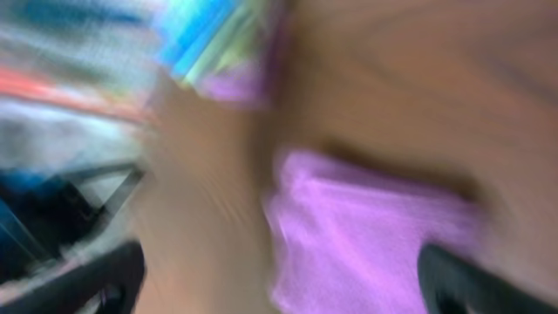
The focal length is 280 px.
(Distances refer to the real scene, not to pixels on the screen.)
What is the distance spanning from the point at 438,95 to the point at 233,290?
322 millimetres

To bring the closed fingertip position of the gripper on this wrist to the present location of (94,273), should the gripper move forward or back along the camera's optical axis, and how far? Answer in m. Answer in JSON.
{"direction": "back", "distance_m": 0.023}

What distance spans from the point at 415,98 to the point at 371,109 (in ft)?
0.120

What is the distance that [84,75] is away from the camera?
34.06 inches

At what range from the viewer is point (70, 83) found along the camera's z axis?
856 mm

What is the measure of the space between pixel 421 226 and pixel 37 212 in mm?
298

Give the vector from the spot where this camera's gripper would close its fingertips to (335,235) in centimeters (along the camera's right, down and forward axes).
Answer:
(4.7, 2.9, 13.2)

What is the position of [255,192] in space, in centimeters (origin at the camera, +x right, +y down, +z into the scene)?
(-2.5, 4.5, 34.8)

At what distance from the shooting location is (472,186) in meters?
0.183

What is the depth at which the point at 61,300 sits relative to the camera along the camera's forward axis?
2.40 inches

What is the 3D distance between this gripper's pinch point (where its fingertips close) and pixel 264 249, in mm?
244

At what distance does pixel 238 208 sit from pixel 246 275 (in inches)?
3.27

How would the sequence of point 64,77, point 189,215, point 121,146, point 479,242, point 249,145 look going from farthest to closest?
point 121,146 > point 64,77 > point 189,215 > point 249,145 > point 479,242

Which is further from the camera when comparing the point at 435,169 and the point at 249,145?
the point at 249,145

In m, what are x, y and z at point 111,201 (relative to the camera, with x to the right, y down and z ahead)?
(-0.161, 0.044, 0.274)

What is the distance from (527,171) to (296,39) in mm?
242

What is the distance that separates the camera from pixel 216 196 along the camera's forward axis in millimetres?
413

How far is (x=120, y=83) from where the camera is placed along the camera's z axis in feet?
3.012

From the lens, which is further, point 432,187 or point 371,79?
point 371,79

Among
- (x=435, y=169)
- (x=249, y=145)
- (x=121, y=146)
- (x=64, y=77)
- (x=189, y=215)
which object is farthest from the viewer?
(x=121, y=146)

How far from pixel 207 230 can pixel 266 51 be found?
0.885 feet

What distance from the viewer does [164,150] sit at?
0.578 metres

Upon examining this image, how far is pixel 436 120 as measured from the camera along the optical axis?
20.3cm

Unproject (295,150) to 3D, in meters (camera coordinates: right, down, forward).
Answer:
(0.020, -0.006, 0.305)

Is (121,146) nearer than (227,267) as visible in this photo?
No

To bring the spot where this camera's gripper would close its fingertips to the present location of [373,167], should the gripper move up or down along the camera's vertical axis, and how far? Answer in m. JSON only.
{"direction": "up", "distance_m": 0.025}

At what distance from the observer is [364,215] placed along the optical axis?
0.212 meters
